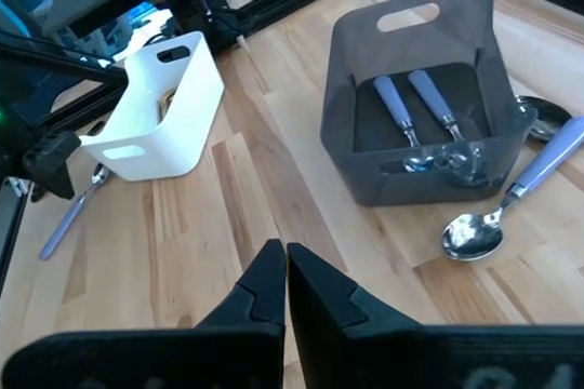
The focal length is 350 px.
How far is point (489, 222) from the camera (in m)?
0.255
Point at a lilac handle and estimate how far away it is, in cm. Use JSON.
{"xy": [55, 238], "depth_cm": 46.1}
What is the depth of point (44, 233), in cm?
48.0
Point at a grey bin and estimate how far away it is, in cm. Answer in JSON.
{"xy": [448, 47], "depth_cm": 36.1}
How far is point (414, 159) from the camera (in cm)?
24.4
